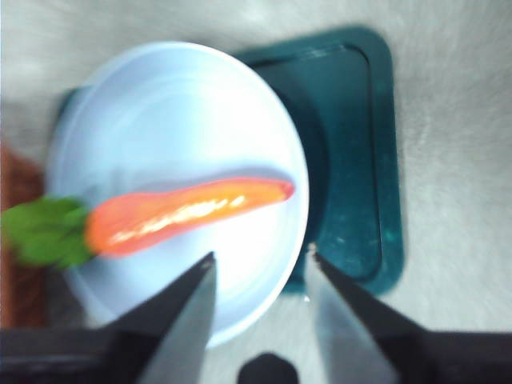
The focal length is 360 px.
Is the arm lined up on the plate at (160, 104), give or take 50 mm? No.
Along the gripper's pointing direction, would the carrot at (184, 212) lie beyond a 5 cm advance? Yes.
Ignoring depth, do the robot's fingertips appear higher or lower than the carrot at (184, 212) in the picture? Lower.
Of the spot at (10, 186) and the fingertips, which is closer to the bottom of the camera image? The fingertips.
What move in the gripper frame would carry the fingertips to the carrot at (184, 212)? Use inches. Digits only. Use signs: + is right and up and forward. (-1.9, -0.8, 3.9)
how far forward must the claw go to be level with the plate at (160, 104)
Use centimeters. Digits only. 15.6
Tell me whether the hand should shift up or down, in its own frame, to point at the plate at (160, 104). up
